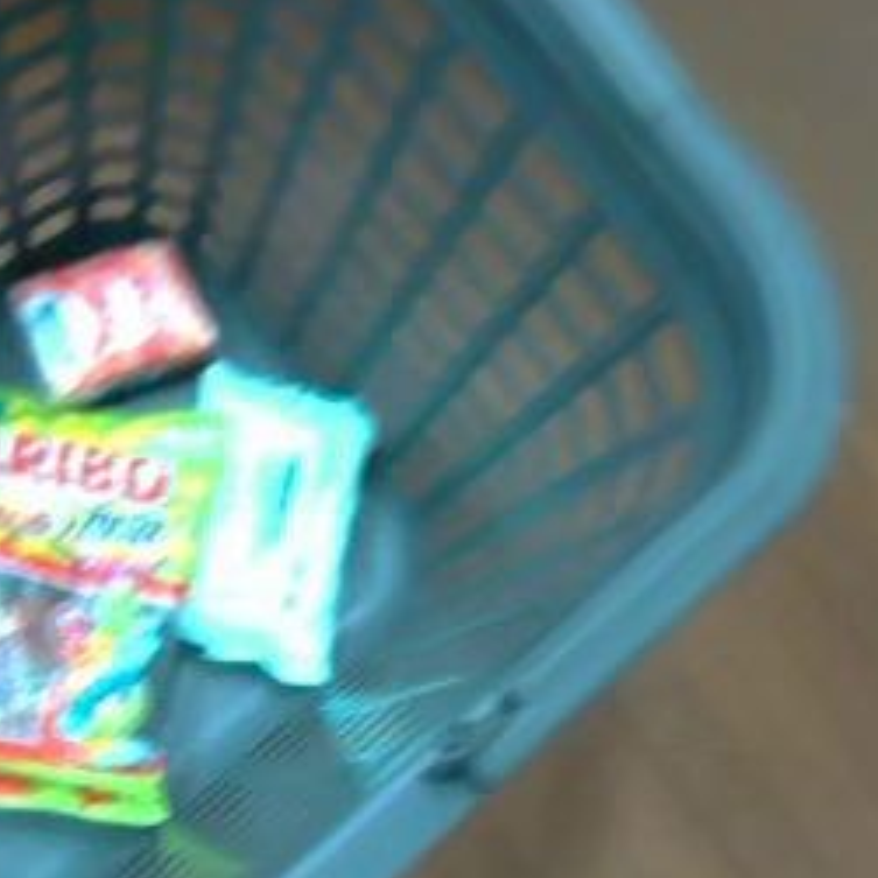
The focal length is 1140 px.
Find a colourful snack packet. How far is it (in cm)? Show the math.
Location: (117, 320)
Edge pixels: (30, 348), (195, 291)
Size in the image = sqrt((195 - 30)^2 + (348 - 291)^2) = 175 px
Physical size ≈ 7.6 cm
Depth = focal length * physical size / size in the image = 1140 * 7.6 / 175 = 49.5 cm
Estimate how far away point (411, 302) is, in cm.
43.8
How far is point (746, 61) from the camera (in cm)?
61.1
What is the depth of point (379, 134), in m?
0.395
